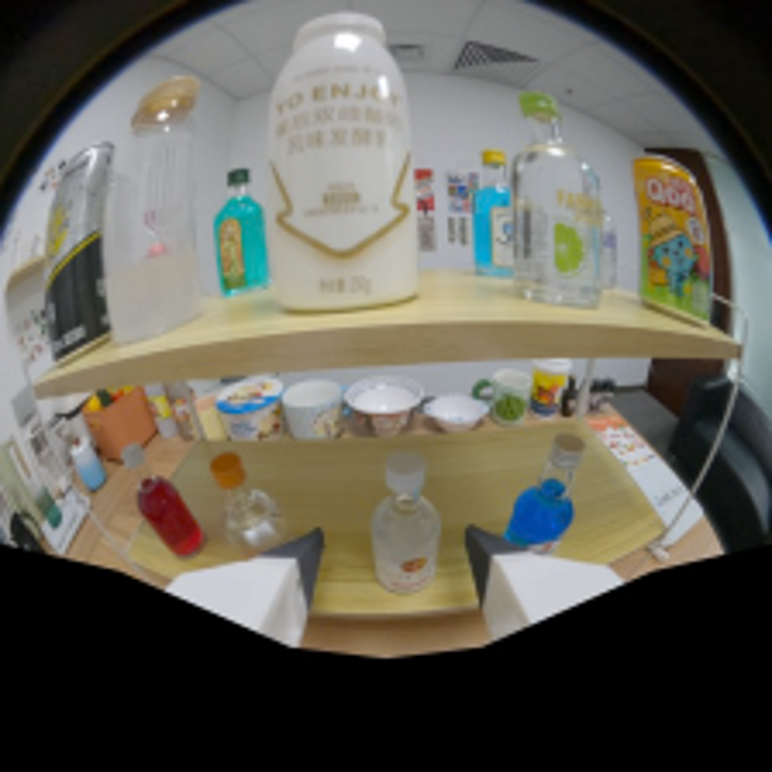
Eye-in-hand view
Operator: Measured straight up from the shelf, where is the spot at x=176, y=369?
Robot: 16.3 centimeters
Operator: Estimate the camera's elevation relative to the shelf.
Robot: 18.7 centimeters
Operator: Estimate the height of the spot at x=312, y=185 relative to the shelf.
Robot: 21.0 centimeters
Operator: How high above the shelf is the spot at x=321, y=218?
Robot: 19.9 centimeters
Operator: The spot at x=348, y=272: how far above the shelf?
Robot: 18.2 centimeters
